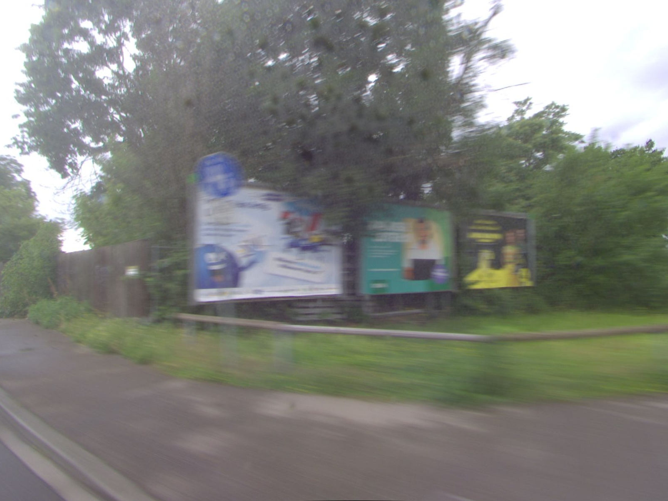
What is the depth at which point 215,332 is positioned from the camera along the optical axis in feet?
28.6

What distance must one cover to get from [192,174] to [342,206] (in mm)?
3280

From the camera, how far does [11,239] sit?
3671 centimetres

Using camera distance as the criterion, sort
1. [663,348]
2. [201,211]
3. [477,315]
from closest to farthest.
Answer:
[663,348], [201,211], [477,315]

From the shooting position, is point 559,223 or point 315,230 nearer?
point 315,230

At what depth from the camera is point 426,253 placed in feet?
41.1

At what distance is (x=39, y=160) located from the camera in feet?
84.5

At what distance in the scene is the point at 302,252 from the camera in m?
10.2

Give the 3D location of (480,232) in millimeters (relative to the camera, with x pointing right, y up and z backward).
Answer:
(5024, 588, -13840)

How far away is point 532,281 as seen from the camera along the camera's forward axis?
1520cm

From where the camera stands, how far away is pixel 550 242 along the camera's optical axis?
15212 mm

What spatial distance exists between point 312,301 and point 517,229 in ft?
26.7

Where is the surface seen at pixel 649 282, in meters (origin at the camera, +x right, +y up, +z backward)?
(9.92, -0.96, -12.39)

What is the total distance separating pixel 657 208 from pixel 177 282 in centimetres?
1560

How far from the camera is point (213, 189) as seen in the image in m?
5.55

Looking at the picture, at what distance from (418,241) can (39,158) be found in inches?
962

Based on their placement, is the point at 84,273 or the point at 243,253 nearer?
the point at 243,253

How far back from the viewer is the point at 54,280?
570 inches

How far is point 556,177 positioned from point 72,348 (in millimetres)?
16613

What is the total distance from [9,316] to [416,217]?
13.2 meters

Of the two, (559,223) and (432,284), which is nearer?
(432,284)

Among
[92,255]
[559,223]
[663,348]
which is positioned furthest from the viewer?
[559,223]

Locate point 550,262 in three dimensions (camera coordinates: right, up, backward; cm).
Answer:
(874, -45, -1615)
